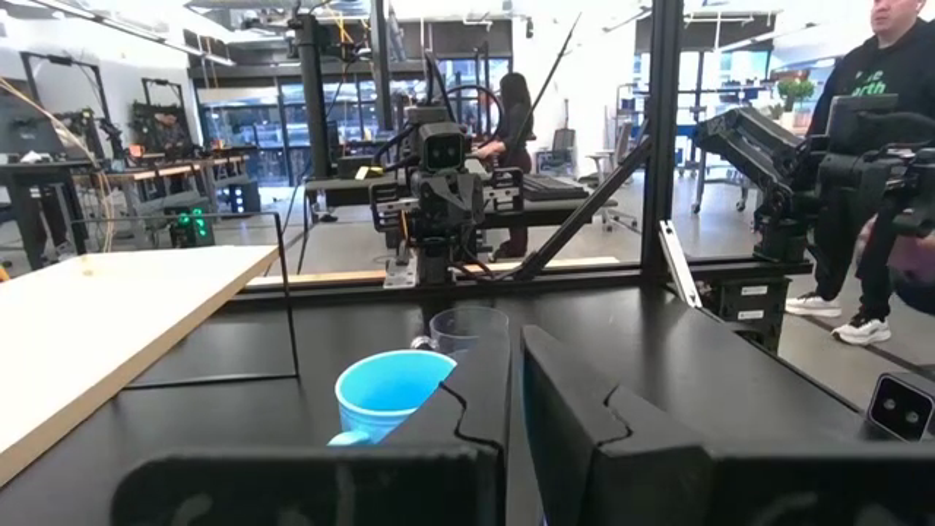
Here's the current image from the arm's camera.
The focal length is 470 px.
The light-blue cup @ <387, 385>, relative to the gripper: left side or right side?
The answer is left.
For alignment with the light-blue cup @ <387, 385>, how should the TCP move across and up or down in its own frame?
Move 2.9 in left and 5.8 in down.
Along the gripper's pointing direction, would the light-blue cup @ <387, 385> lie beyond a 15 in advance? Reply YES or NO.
NO
